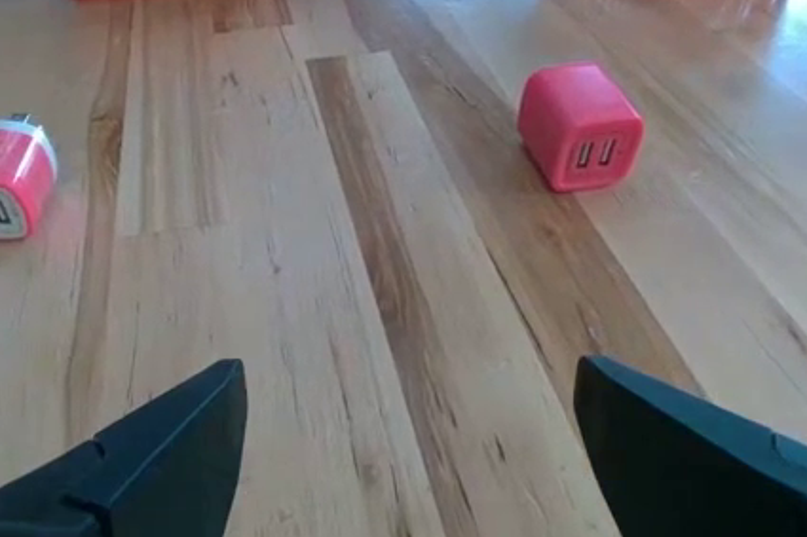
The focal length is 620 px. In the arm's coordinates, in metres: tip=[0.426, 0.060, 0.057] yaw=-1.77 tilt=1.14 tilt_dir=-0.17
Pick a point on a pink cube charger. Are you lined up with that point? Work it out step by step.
Pink cube charger: pixel (578, 120)
Where the gripper would land if lowered straight down: (423, 529)
Error right in the picture ≈ 0.063 m
Error up in the picture ≈ 0.131 m
Picture right, in the arm's axes = (cos(yaw), sin(yaw)) = (cos(-1.77), sin(-1.77)) = (-0.198, -0.980)
Picture up, in the arm's axes = (-sin(yaw), cos(yaw)) = (0.980, -0.198)
Move = error right × picture right + error up × picture up = 0.063 × (-0.198, -0.980) + 0.131 × (0.980, -0.198) = (0.116, -0.088) m
New position = tip + move = (0.426, 0.060) + (0.116, -0.088) = (0.542, -0.028) m
Length of the move = √(0.116² + (-0.088)²) = 0.146 m
Lined up (within 0.02 m)? 0.146 ≥ 0.02, so no
